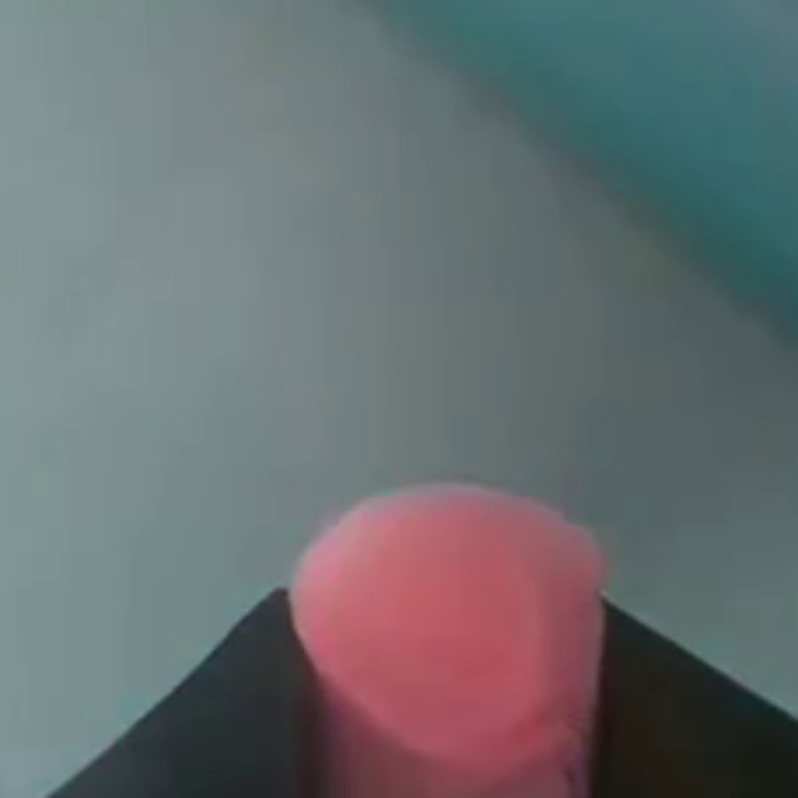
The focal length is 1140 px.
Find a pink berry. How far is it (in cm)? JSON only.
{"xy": [446, 677], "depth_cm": 8.9}
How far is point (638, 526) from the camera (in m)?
0.118
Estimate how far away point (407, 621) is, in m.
0.090
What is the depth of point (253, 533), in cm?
12.2
